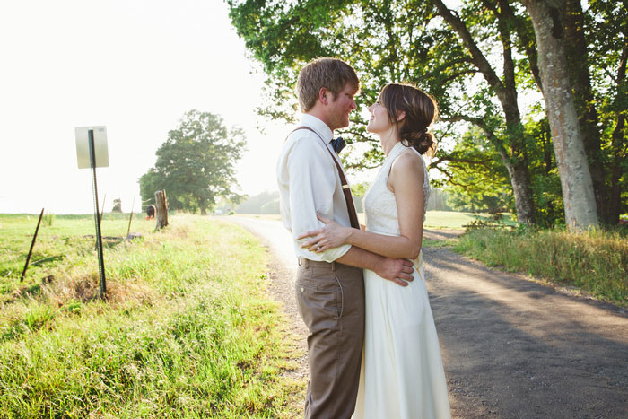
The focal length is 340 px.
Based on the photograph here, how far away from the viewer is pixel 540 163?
12.5 meters

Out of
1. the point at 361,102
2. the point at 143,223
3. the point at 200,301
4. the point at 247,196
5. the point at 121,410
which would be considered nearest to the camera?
the point at 121,410

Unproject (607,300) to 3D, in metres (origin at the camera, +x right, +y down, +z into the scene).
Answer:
(4.20, 1.30, 4.93)

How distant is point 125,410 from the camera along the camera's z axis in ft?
9.34

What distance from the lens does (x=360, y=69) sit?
14586mm

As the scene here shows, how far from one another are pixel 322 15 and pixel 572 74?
7.04 meters

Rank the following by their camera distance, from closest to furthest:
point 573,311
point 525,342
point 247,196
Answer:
point 525,342, point 573,311, point 247,196

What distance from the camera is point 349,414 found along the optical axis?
5.77ft

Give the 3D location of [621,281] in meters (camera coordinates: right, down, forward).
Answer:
(4.53, 1.06, 5.09)

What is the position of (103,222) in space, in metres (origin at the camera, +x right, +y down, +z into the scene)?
(-11.32, 0.72, 18.56)

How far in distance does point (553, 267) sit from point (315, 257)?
6392 millimetres

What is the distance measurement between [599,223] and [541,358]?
6302 millimetres

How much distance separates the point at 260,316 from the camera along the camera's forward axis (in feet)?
17.2

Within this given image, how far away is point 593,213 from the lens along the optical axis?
287 inches

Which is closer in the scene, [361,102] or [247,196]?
[361,102]

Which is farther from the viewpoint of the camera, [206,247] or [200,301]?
[206,247]

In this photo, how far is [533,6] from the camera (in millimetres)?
7637

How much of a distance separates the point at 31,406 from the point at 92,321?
6.56 ft

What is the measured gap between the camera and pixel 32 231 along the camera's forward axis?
1458cm

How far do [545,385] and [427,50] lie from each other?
41.7ft

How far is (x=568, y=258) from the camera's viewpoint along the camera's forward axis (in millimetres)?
6121

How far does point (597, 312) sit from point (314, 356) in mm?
4643

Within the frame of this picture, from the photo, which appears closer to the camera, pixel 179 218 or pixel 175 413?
pixel 175 413
